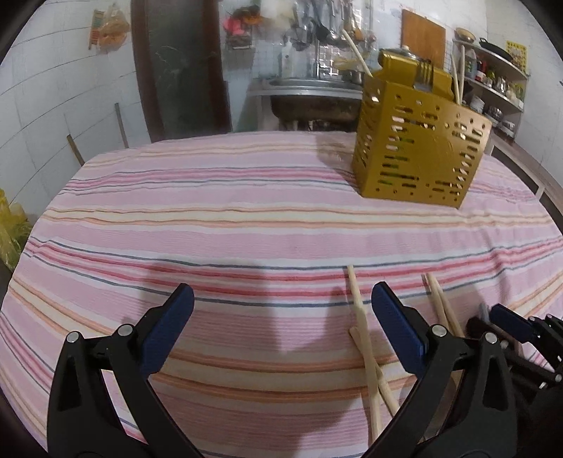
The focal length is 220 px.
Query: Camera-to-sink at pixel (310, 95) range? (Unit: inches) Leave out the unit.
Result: 31.3
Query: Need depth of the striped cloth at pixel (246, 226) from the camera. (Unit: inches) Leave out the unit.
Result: 7.5
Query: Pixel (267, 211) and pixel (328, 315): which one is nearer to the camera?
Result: pixel (328, 315)
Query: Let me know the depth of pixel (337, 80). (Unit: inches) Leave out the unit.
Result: 43.2
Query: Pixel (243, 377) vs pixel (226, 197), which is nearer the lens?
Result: pixel (243, 377)
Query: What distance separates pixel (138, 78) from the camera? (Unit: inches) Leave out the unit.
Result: 39.7
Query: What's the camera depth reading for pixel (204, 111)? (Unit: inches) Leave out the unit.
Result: 51.0
